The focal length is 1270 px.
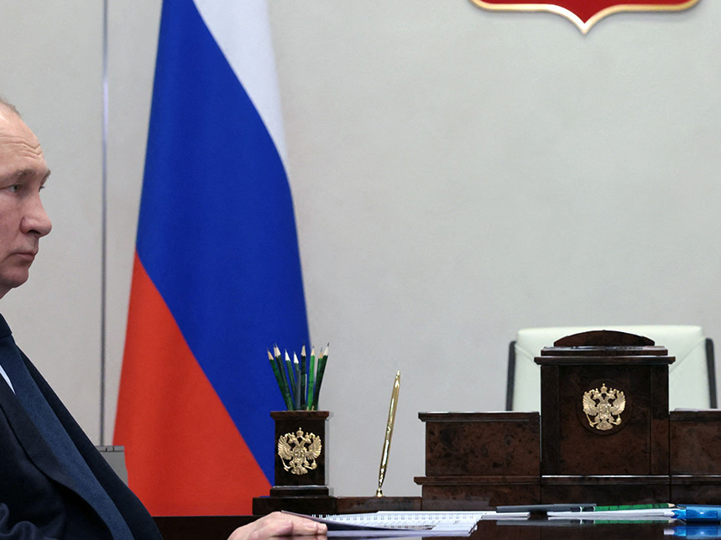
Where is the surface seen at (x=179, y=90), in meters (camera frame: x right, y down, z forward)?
(-0.49, -0.49, 3.56)

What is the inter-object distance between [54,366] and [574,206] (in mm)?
1622

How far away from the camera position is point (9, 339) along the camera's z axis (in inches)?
70.5

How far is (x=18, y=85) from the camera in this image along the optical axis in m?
3.93

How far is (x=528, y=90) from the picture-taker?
3.78m

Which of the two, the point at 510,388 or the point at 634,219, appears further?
the point at 634,219

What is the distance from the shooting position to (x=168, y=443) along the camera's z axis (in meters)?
3.43

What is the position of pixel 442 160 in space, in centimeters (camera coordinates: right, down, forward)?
(25, -33, 381)

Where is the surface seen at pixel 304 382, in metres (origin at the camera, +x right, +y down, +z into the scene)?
(-0.10, 0.21, 2.34)

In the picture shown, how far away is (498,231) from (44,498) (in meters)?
2.43

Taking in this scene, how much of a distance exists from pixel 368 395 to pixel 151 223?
0.83 metres

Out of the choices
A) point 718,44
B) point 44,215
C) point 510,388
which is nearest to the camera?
point 44,215

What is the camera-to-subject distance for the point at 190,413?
11.2ft

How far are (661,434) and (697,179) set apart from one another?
79.9 inches

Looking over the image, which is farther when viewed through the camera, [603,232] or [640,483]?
[603,232]

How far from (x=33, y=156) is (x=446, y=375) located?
219 cm

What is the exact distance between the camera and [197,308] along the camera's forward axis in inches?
137

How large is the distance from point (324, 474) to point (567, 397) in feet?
1.99

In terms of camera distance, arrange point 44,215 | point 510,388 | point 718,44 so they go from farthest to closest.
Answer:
1. point 718,44
2. point 510,388
3. point 44,215

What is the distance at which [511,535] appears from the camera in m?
1.23

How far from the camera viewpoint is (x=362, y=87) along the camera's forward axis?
383 cm

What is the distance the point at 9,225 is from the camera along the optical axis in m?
1.69

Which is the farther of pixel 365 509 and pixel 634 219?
pixel 634 219
